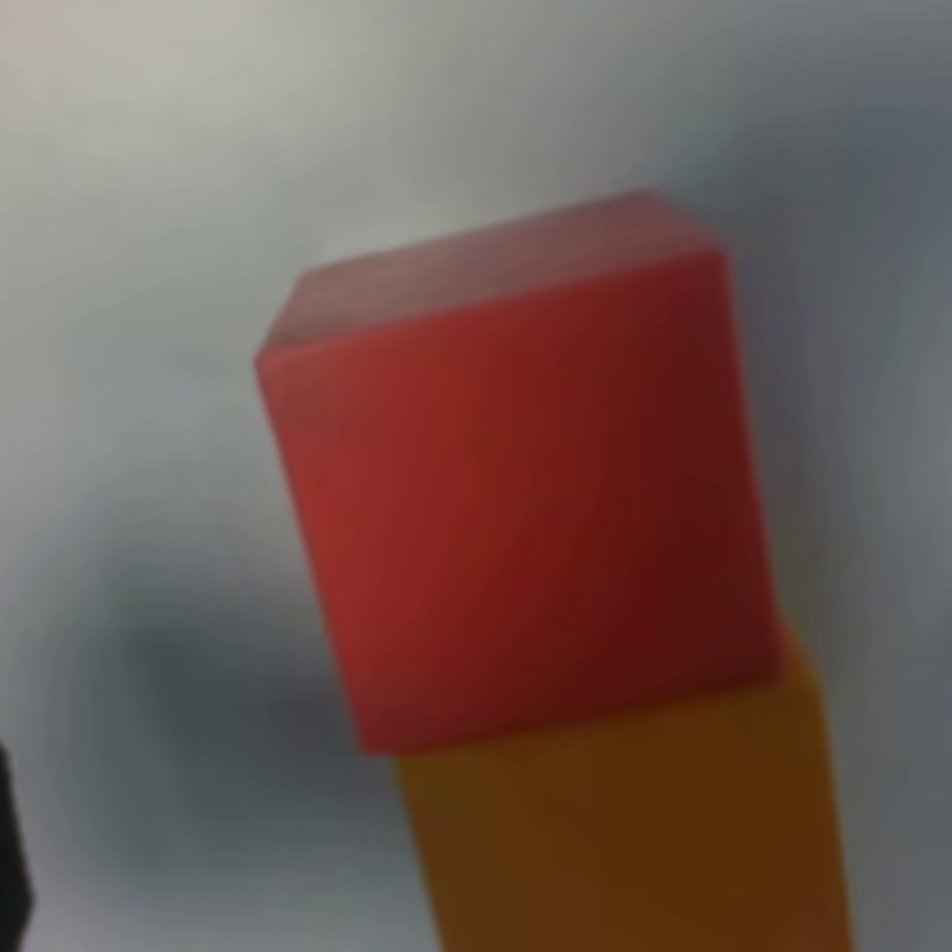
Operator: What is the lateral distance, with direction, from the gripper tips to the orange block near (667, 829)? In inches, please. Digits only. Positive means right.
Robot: 0.6
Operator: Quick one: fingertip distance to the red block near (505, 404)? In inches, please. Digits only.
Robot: 1.6
